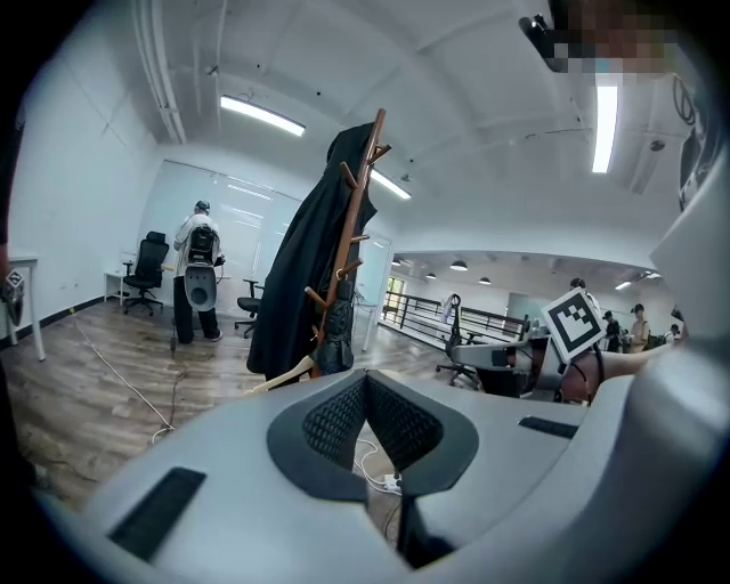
The camera is separated from the spot at pixel column 221, row 281 by 8.3 feet.
The camera sees the spot at pixel column 381, row 152 at a depth of 1.6 feet.
Straight-line distance, the spot at pixel column 221, row 281 to the spot at pixel column 406, row 305: 13.7 feet.
From where the picture was taken, the spot at pixel column 406, row 305 is about 14.7 feet away.
